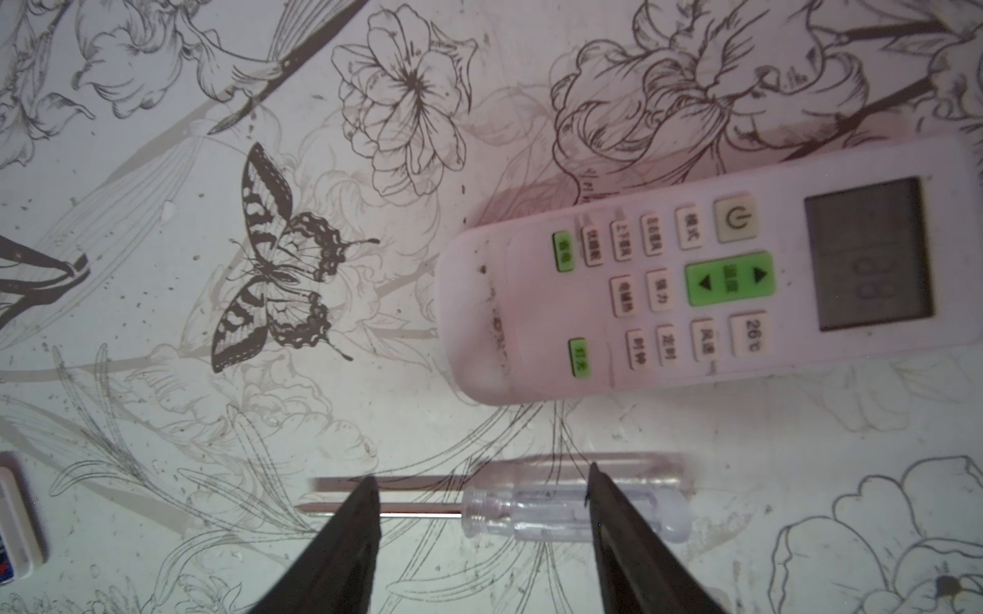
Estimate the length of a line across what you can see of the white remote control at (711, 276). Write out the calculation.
Actual size ≈ 5.4 cm
Endpoints: (697, 181), (728, 379)
Size in the image = sqrt((728 - 697)^2 + (379 - 181)^2) = 200 px
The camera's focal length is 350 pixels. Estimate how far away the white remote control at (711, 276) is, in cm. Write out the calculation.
Distance = focal length * actual size / size in the image = 350 * 5.4 / 200 = 9.5 cm
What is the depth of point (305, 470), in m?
0.15
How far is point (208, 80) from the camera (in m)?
0.14
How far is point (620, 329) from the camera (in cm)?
10.4
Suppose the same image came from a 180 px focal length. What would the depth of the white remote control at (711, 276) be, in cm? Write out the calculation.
Distance = focal length * actual size / size in the image = 180 * 5.4 / 200 = 4.9 cm
